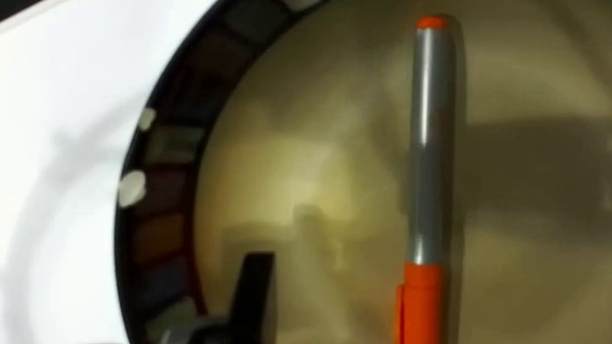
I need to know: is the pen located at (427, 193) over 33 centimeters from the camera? no
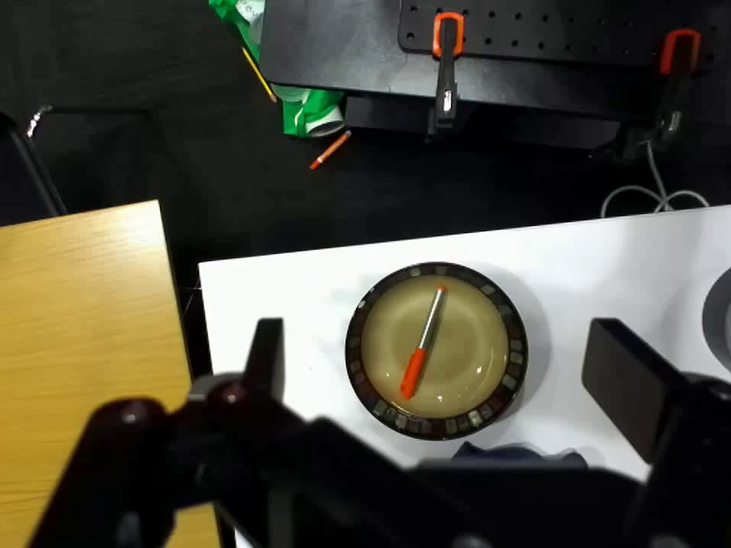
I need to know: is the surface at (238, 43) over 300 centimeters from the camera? no
